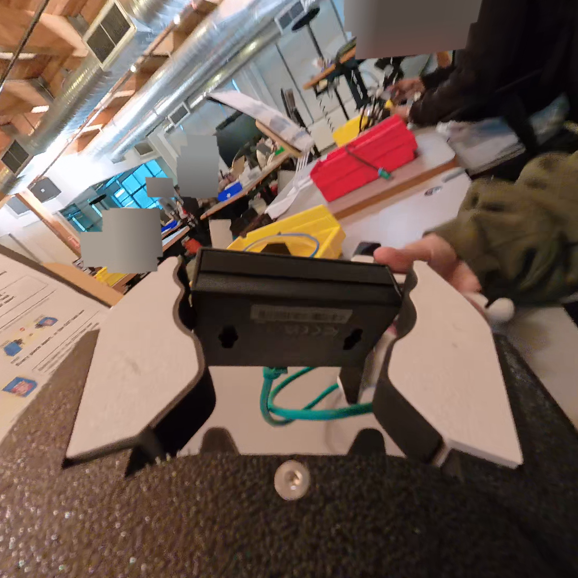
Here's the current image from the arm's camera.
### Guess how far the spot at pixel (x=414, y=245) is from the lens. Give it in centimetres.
Looks like 24.3 cm.

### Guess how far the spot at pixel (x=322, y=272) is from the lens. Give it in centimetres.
Looks like 10.8 cm.

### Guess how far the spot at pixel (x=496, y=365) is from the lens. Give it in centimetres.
Looks like 7.4 cm.

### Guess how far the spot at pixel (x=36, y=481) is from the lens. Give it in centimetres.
Looks like 5.4 cm.

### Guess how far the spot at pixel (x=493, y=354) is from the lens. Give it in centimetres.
Looks like 7.6 cm.

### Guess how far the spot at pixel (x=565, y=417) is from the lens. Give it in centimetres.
Looks like 6.2 cm.

